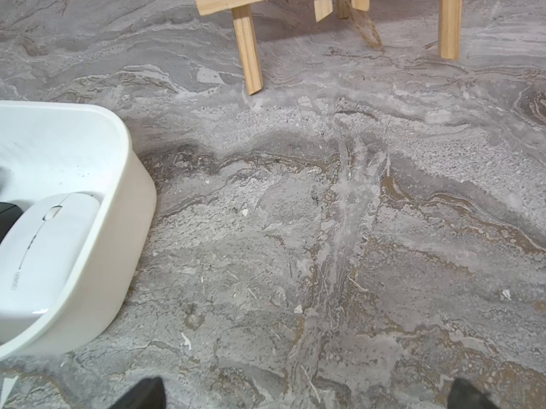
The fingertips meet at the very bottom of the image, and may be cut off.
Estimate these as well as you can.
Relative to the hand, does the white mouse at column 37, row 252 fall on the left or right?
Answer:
left
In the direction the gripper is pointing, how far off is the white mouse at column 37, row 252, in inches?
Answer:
5
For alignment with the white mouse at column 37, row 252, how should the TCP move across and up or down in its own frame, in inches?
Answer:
7 to the left, 1 down
